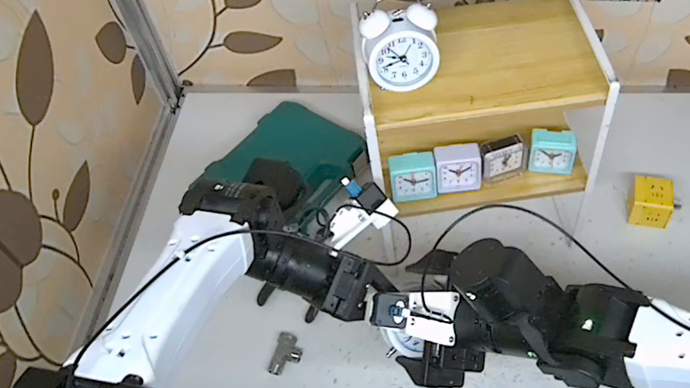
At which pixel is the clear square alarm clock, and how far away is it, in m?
(501, 159), 0.875 m
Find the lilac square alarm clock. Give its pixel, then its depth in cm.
(459, 166), 86.1 cm
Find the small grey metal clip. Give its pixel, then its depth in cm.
(286, 349), 89.9 cm
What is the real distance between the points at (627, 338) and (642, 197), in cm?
52.0
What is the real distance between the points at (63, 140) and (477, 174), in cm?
60.1
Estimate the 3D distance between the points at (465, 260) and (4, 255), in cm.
61.6
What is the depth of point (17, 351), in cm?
84.3
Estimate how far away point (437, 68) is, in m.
0.74
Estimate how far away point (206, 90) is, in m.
1.26
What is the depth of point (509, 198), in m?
0.89
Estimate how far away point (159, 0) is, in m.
1.12
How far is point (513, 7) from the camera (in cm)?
88.0
